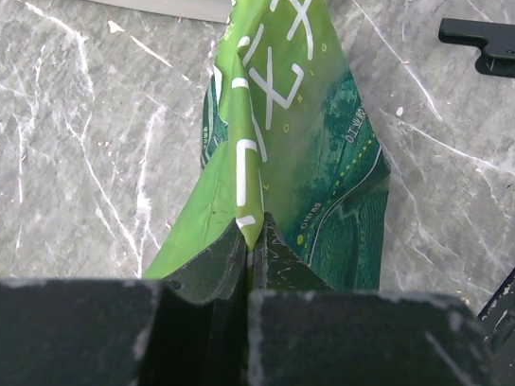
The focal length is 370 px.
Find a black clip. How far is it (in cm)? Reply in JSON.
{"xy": [507, 44], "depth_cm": 27.9}
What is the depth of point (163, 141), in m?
0.34
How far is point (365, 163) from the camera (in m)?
0.19
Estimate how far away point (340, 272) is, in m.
0.20
